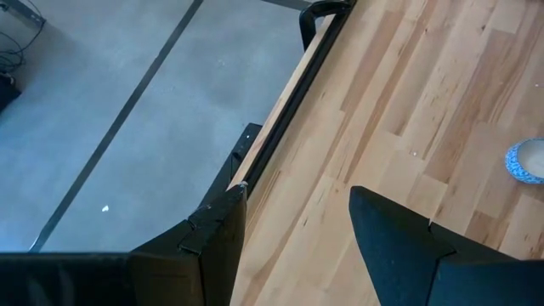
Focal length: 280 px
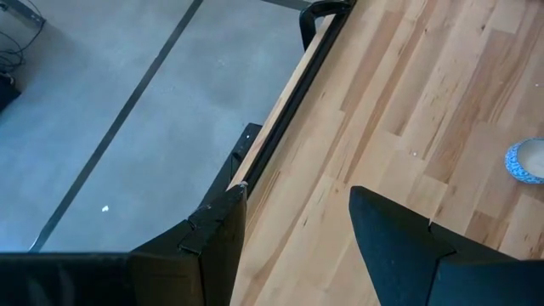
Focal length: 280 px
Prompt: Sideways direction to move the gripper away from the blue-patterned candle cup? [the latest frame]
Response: Left.

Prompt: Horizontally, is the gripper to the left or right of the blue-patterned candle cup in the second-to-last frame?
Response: Left.

